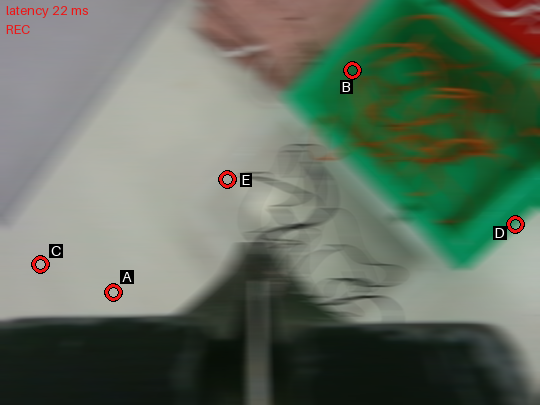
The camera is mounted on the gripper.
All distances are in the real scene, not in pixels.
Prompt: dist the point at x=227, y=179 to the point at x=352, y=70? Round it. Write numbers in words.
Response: Thirteen centimetres

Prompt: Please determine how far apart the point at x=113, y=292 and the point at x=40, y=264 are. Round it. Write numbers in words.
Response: Thirteen centimetres

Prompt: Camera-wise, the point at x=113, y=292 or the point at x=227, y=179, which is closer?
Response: The point at x=227, y=179

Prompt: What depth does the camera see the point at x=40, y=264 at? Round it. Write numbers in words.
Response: Forty-six centimetres

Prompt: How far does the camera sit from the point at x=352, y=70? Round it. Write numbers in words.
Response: Twenty-nine centimetres

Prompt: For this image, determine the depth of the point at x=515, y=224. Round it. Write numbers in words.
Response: Twenty-six centimetres

